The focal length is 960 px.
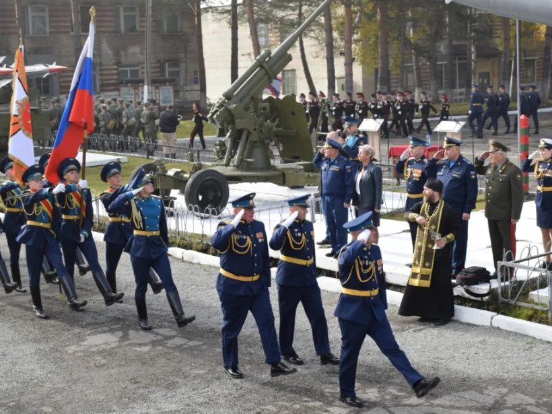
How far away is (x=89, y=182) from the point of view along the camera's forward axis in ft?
73.2

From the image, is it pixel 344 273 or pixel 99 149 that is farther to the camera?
pixel 99 149

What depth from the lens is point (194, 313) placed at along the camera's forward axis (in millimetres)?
10942

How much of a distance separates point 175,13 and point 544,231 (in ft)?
116

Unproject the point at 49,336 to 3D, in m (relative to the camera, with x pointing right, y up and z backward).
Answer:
(-2.42, -1.38, -10.30)

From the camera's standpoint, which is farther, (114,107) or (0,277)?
(114,107)

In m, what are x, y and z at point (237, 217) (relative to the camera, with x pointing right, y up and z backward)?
(-0.35, -0.09, -8.61)

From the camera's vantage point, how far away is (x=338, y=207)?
12.8 meters

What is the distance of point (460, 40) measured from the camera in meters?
47.1

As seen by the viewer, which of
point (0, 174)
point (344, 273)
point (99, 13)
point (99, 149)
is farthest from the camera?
point (99, 13)

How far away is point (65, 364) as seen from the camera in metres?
9.24

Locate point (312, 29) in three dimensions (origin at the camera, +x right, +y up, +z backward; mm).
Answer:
(1828, 9021, -48837)

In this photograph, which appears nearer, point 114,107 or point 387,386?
point 387,386

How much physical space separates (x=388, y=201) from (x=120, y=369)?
30.3 ft

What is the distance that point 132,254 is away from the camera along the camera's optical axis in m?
10.2

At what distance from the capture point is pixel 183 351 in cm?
948

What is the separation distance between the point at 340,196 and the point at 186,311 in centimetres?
288

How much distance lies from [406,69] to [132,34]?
16.7 m

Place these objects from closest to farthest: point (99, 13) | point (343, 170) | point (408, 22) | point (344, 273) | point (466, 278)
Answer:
point (344, 273) < point (466, 278) < point (343, 170) < point (408, 22) < point (99, 13)

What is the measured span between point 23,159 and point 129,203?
388 centimetres

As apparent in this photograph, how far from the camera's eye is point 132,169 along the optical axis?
77.9 ft

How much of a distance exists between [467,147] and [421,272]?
61.4 feet

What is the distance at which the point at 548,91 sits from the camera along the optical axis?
47.6 meters
